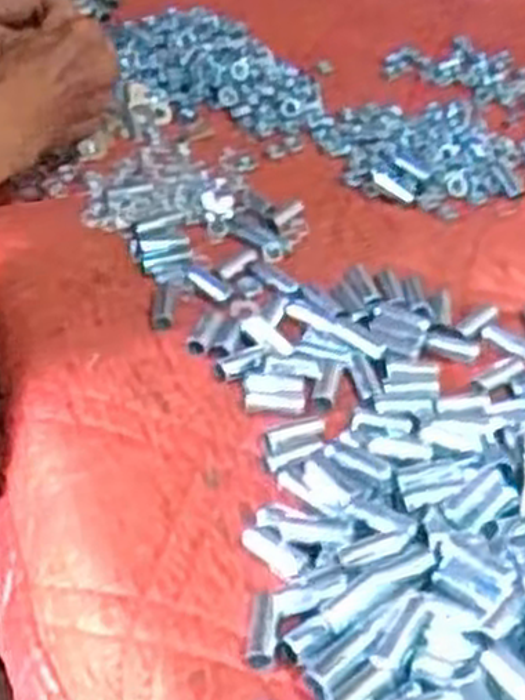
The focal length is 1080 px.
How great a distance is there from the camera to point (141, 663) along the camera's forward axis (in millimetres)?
497

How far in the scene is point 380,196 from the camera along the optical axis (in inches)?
31.28

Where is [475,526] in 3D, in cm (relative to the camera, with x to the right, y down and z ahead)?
(10.2, 8.3, 54.3)

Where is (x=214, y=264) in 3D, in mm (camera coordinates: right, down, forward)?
(-31, -56, 698)

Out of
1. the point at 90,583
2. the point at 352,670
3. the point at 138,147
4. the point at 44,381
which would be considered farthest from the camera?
the point at 138,147

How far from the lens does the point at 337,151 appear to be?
2.743ft

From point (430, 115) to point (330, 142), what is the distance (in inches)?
3.72

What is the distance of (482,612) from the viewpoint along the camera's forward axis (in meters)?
0.50

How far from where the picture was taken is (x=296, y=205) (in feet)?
2.48

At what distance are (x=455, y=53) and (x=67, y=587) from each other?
651 mm

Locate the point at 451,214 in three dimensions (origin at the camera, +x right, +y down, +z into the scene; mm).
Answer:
(139, -100, 795)

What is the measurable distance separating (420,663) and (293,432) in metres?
0.15

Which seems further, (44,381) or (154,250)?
(154,250)

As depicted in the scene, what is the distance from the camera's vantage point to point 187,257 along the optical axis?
0.70m

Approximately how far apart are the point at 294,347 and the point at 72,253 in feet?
0.52

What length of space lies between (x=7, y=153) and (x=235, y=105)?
0.873 ft

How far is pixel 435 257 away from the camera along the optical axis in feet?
2.45

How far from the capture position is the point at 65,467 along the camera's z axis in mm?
569

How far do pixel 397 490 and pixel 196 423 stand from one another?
11.5 centimetres

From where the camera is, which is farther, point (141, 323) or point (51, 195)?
point (51, 195)

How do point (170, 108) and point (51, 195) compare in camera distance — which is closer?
point (51, 195)

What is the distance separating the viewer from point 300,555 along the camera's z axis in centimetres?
53.2

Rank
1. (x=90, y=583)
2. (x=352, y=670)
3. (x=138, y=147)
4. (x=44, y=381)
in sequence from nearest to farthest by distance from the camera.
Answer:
(x=352, y=670)
(x=90, y=583)
(x=44, y=381)
(x=138, y=147)
